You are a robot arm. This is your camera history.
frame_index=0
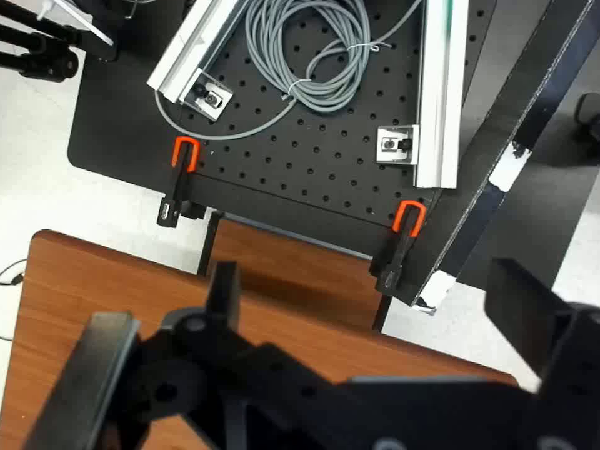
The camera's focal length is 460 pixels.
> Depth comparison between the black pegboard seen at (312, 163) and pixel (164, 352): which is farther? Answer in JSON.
{"result": "black pegboard seen at (312, 163)"}
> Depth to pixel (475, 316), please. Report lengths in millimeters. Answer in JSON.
{"result_mm": 1146}
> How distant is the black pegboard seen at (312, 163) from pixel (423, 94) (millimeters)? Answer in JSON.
{"result_mm": 137}
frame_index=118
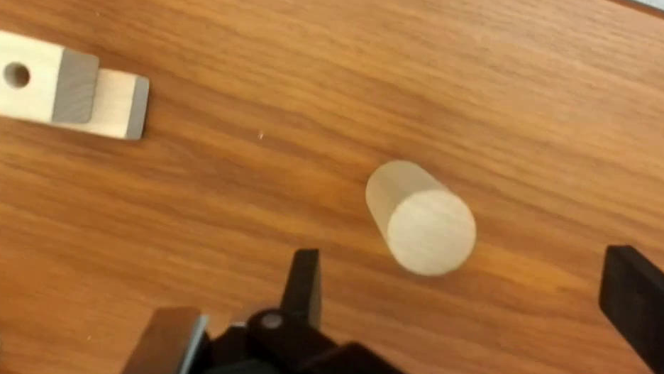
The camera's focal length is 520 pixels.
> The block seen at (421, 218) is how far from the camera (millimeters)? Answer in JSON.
{"result_mm": 176}
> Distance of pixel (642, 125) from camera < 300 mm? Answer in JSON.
{"result": true}
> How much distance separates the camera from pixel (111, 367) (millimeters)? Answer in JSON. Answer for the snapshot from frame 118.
{"result_mm": 277}
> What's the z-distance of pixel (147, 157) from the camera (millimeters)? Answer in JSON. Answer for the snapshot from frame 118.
{"result_mm": 259}
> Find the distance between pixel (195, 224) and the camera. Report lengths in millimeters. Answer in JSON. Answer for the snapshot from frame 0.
{"result_mm": 1317}
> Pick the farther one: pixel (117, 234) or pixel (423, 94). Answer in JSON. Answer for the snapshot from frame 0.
{"result": "pixel (117, 234)"}
